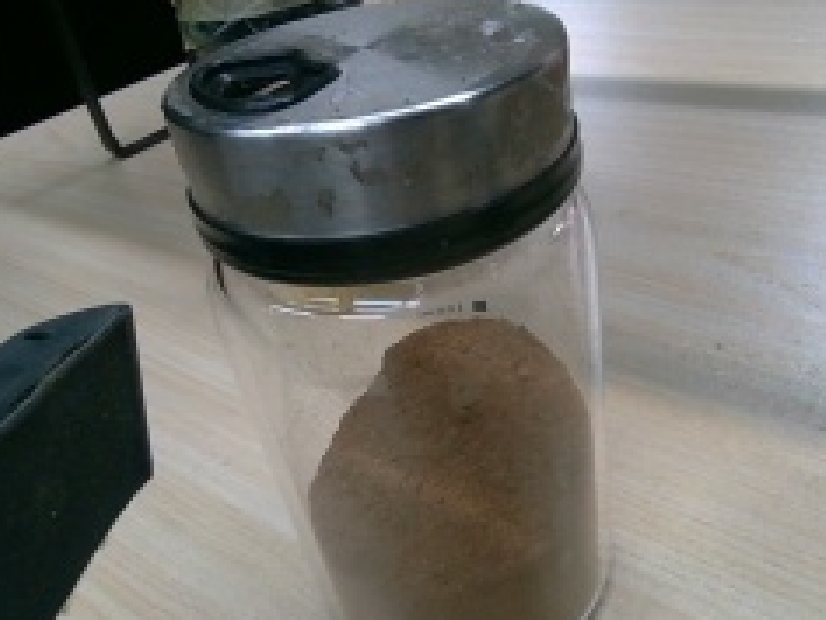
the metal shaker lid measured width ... 4.9 cm
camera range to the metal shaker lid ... 8.2 cm
